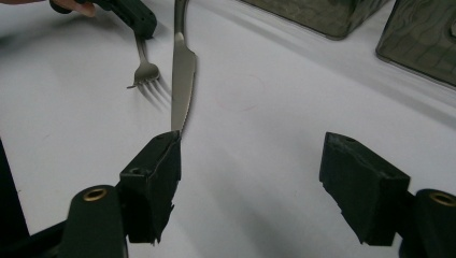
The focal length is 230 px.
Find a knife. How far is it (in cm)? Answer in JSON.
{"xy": [184, 56], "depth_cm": 21.6}
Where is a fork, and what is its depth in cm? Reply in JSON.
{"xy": [147, 72], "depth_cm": 21.3}
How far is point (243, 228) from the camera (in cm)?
12.9
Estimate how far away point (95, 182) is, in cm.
16.1
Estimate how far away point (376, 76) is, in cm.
17.1
